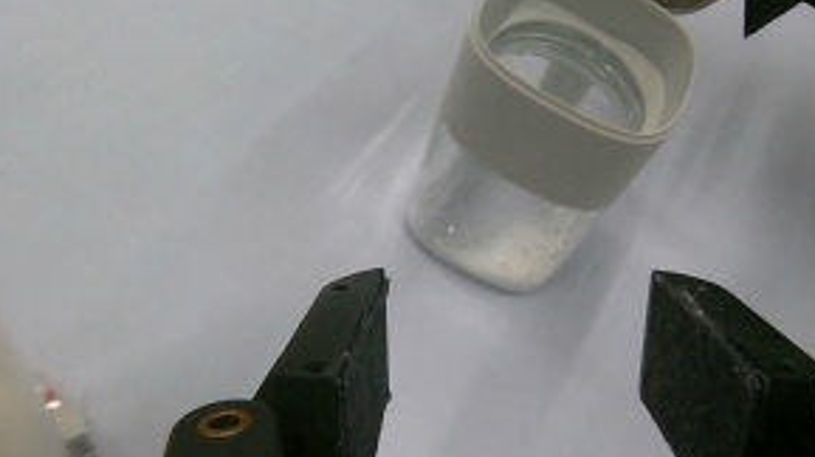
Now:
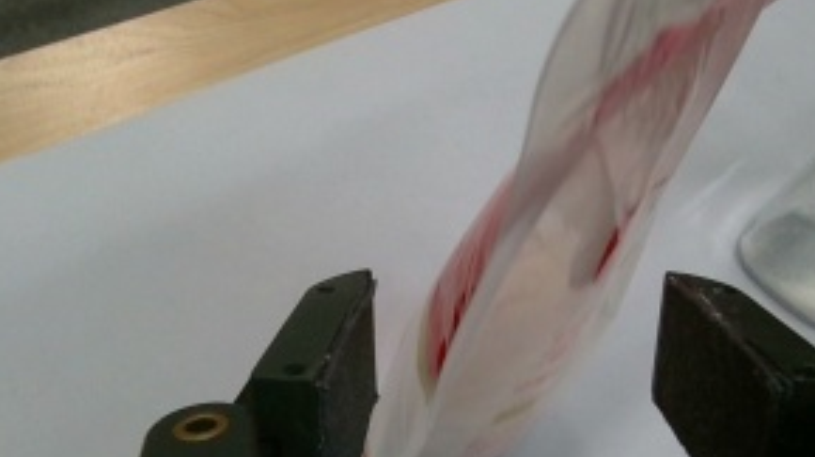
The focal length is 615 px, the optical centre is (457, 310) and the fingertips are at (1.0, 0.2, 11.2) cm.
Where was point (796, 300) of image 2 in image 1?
[474, 268]
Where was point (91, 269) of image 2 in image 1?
out of view
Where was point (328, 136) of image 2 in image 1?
out of view
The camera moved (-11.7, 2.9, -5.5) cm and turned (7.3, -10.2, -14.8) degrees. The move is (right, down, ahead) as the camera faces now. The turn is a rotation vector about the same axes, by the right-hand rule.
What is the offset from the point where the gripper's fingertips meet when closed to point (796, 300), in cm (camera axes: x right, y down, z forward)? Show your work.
Same point in image 1: (474, 268)
Lens distortion: small
Without the rotation = (474, 268) rotated by (-7.3, 10.2, 14.8) degrees = (584, 366)
Disparity in x = 584 - 796 = -212 px
Pixels from centre = 584 - 457 = 127 px
Depth = (focal length * move right - pixels from centre * move ahead) / disparity = (615 * (-11.7) - 127 * (-5.5)) / (-212) = (-7195.5 - (-698.5)) / (-212) = -6497 / (-212) = 30.6 cm
Right of the camera: about 17.0 cm
Down from the camera: about -0.5 cm
Offset = (right, down, depth) - fingertips = (17.0, -0.5, 30.6) - (1.0, 0.2, 11.2) = (16.0, -0.7, 19.4) cm
Would the fingertips close on that exact spot? no
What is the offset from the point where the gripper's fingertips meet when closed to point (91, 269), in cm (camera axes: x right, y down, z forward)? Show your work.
Same point in image 1: out of view, so can't triangulate
Estimated depth: about 23.8 cm
Right of the camera = (x - centre x) * depth / focal length = (91 - 457) * 23.8 / 615 = -14.2 cm
Down from the camera = (y - centre y) * depth / focal length = (269 - 310) * 23.8 / 615 = -1.6 cm
Offset = (right, down, depth) - fingertips = (-14.2, -1.6, 23.8) - (1.0, 0.2, 11.2) = (-15.2, -1.8, 12.6) cm
Would the fingertips close on that exact spot? no
